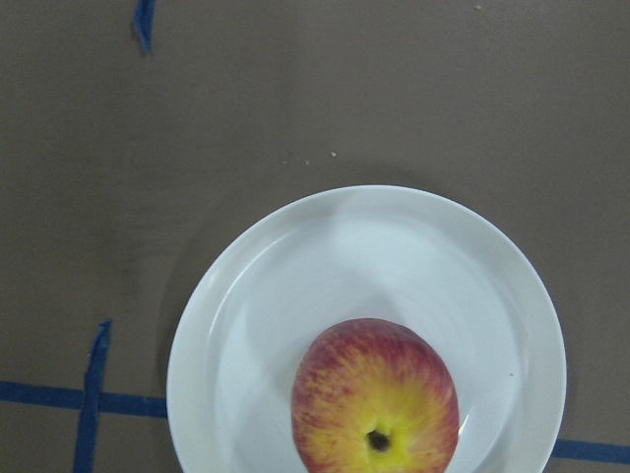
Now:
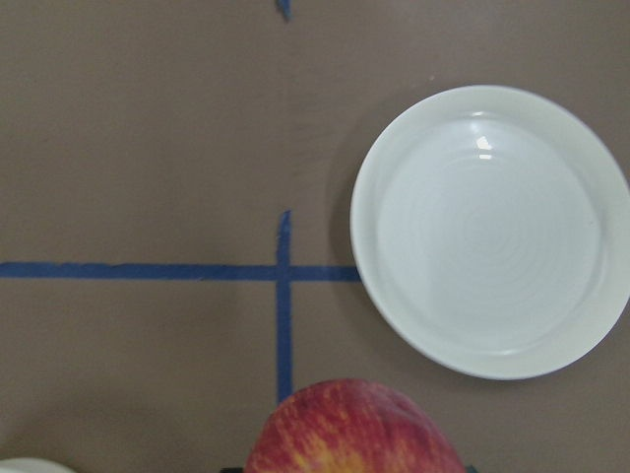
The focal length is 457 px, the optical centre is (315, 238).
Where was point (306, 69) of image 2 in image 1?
[161, 127]
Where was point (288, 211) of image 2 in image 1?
[109, 322]
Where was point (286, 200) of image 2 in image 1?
[108, 306]
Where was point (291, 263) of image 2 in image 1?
[104, 389]
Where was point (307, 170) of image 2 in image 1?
[142, 269]
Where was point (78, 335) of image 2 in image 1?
out of view
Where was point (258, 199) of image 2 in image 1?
[69, 300]
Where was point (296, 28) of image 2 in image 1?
[155, 65]
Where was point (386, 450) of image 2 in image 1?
moved
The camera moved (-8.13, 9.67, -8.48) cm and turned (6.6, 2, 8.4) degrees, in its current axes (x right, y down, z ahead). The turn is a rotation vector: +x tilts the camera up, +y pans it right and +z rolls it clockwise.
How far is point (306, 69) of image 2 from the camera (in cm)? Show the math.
Same point in image 1: (161, 127)
Lens distortion: small
With the camera's turn undone = (161, 127) rotated by (-6.6, -2, -8.4) degrees = (135, 205)
Disparity in x = 135 - 306 = -171 px
Pixels from centre = 135 - 315 = -180 px
Depth = (focal length * move right - pixels from centre * move ahead) / disparity = (457 * (-8.13) - (-180) * (-8.48)) / (-171) = (-3715.41 - 1526.4) / (-171) = -5241.81 / (-171) = 30.7 cm
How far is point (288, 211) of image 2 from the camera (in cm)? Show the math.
Same point in image 1: (109, 322)
Lens distortion: small
With the camera's turn undone = (109, 322) rotated by (-6.6, -2, -8.4) degrees = (102, 412)
Disparity in y = 412 - 211 = 201 px
Pixels from centre = 412 - 238 = 174 px
Depth = (focal length * move down - pixels from centre * move ahead) / disparity = (457 * 9.67 - 174 * (-8.48)) / 201 = (4419.19 - (-1475.52)) / 201 = 5894.71 / 201 = 29.3 cm
